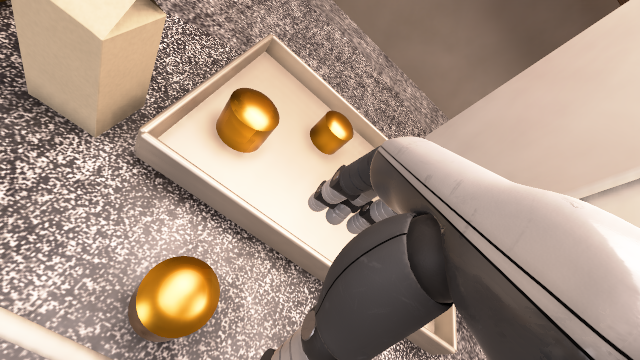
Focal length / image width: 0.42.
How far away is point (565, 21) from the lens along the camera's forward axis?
1.381 metres

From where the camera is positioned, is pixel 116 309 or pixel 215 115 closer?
pixel 116 309

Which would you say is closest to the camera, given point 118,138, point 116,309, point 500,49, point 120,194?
point 116,309

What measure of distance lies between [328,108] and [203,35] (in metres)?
0.312

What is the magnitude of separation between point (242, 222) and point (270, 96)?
29.7 centimetres

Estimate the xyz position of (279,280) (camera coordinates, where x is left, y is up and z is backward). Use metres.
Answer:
(0.062, -0.154, -0.434)

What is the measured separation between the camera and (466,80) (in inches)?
66.60

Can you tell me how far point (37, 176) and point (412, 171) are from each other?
0.410 meters

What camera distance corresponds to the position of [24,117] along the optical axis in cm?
33.7

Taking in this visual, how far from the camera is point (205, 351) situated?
1.105 ft

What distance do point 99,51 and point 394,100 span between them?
0.886 m

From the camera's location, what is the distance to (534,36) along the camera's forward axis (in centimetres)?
145.6

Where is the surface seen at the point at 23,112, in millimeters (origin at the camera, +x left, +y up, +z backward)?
(356, 81, -339)

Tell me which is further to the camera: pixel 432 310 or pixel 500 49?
pixel 500 49

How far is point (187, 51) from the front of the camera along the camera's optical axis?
1.758ft

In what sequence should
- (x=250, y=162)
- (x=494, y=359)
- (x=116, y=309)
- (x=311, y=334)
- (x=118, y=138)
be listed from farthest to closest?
(x=250, y=162), (x=118, y=138), (x=116, y=309), (x=311, y=334), (x=494, y=359)

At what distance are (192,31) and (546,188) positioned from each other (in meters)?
0.716

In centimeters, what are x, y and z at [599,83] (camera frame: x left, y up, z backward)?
(-51.8, 17.9, -52.3)

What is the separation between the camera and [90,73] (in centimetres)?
29.4

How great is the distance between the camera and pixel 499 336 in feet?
0.235

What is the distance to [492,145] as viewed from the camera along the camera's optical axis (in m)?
0.650

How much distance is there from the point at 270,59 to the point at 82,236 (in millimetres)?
505
